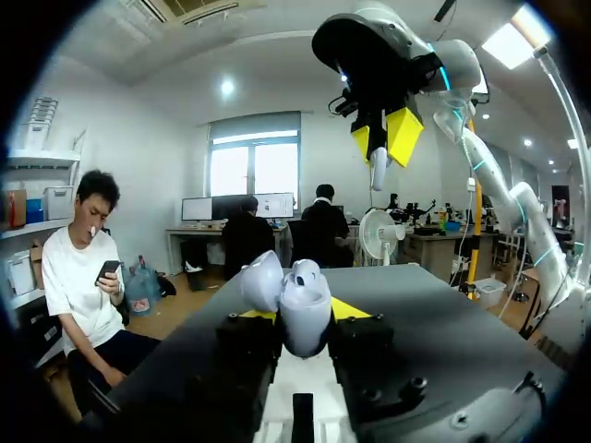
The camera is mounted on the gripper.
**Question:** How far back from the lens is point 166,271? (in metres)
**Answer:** around 2.22m

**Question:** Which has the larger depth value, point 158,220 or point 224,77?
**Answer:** point 158,220

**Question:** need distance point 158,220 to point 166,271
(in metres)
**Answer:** around 0.74m

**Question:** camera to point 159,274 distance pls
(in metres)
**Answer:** around 1.71m

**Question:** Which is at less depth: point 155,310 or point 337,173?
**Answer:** point 155,310

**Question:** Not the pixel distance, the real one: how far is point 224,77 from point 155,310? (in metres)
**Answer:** around 2.73m

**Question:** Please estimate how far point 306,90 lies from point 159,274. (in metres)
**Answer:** around 2.97m

